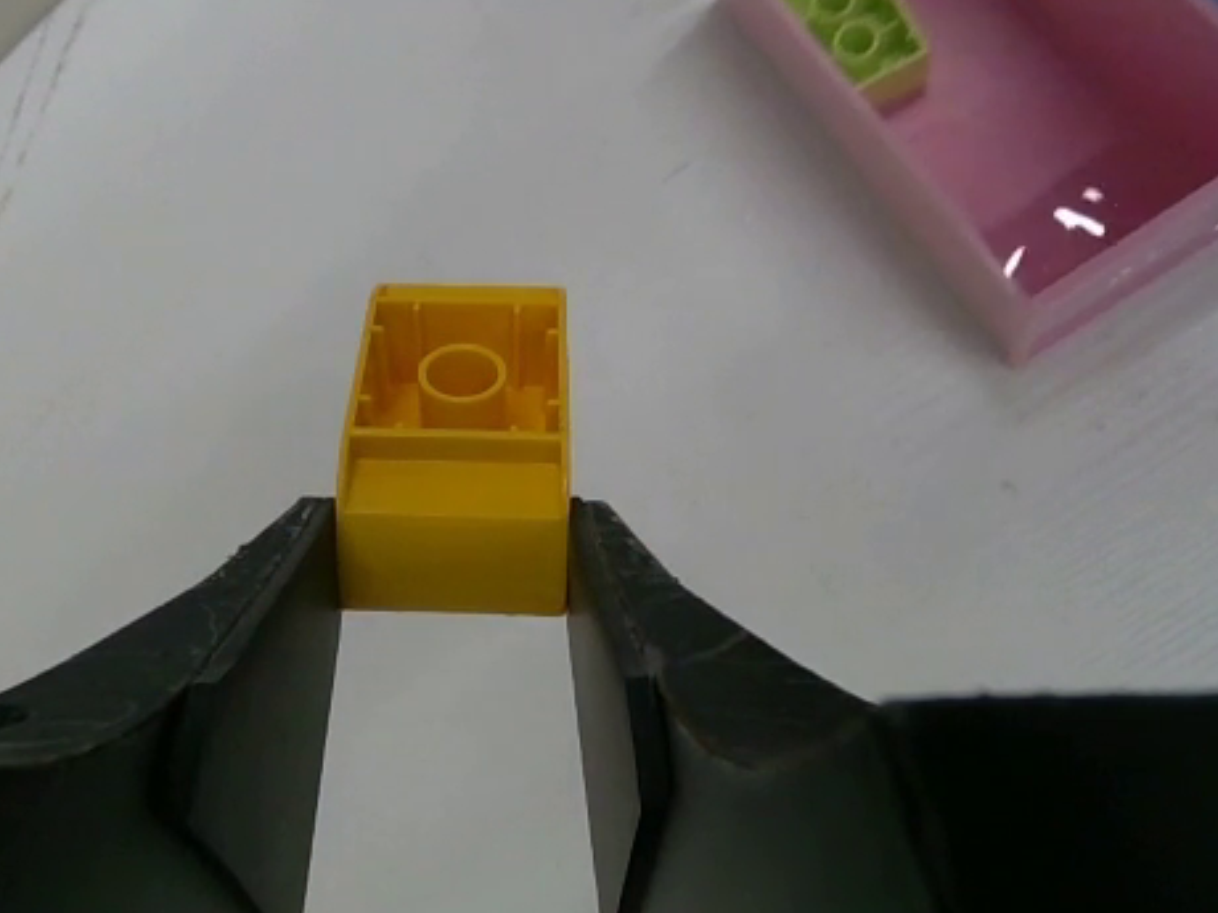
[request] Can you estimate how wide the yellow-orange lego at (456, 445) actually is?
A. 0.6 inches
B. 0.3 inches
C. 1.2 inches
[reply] C.
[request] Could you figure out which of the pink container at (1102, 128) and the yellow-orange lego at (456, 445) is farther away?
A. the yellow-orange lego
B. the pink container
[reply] B.
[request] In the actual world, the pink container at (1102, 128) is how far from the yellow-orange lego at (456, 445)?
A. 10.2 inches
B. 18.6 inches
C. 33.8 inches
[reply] A.
